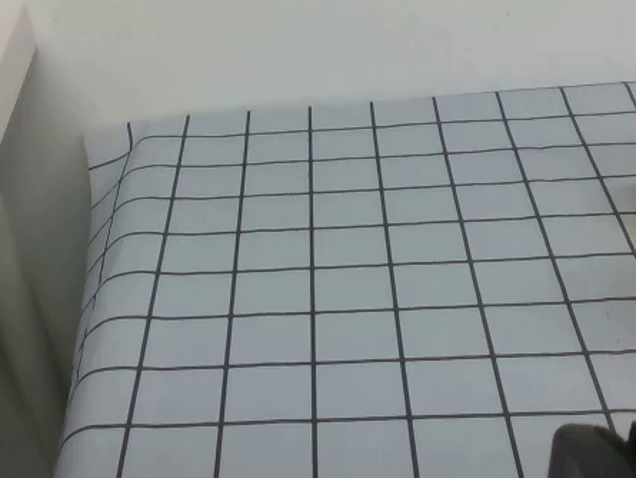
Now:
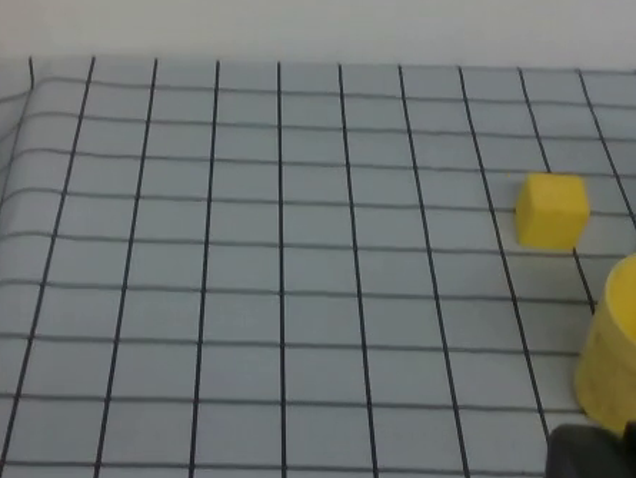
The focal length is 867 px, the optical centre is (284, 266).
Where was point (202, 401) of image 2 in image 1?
[321, 421]
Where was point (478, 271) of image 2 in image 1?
[610, 273]
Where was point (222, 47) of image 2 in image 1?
[312, 97]
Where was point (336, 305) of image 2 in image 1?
[456, 316]
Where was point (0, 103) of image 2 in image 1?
[102, 167]
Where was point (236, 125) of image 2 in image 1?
[333, 159]
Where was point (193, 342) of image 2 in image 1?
[307, 364]
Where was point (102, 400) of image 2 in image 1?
[215, 425]
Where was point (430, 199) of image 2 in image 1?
[547, 209]
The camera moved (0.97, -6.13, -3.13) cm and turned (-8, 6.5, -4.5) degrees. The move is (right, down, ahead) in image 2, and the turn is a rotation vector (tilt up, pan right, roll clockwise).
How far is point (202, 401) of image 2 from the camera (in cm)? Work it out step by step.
In image 1: (321, 421)
Lens distortion: small
Without the rotation = (321, 421) rotated by (8, -6.5, 4.5) degrees = (215, 297)
Parallax in y = 297 − 401 = -104 px
Pixels from centre = 297 − 266 = 31 px
Depth = (focal length × move down − pixels from centre × move ahead) ÷ parallax = (867 × (-6.13) − 31 × (-3.13)) ÷ (-104) = (-5314.71 − (-97.03)) ÷ (-104) = -5217.68 ÷ (-104) = 50.2 cm
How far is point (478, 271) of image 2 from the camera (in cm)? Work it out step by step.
In image 1: (610, 273)
Lens distortion: small
Without the rotation = (610, 273) rotated by (8, -6.5, 4.5) degrees = (507, 174)
Parallax in y = 174 − 271 = -97 px
Pixels from centre = 174 − 266 = -92 px
Depth = (focal length × move down − pixels from centre × move ahead) ÷ parallax = (867 × (-6.13) − (-92) × (-3.13)) ÷ (-97) = (-5314.71 − 287.96) ÷ (-97) = -5602.67 ÷ (-97) = 57.8 cm
